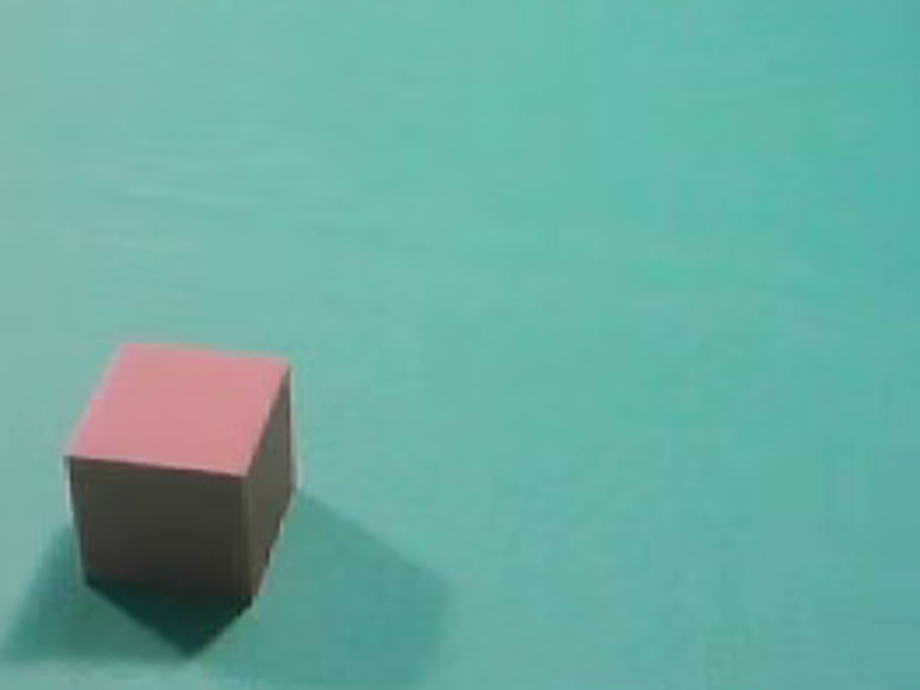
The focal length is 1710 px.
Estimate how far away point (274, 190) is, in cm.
39.2
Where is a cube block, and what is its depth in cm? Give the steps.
Position in the image: (183, 467)
Opposite edges: (153, 594), (206, 347)
Span in the image = √((206 − 153)² + (594 − 347)²) = 253 px
True span ≈ 4.3 cm
Depth = focal length × true span ÷ span in the image = 1710 × 4.3 ÷ 253 = 29.1 cm
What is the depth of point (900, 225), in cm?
39.5
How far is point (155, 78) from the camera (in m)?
0.43
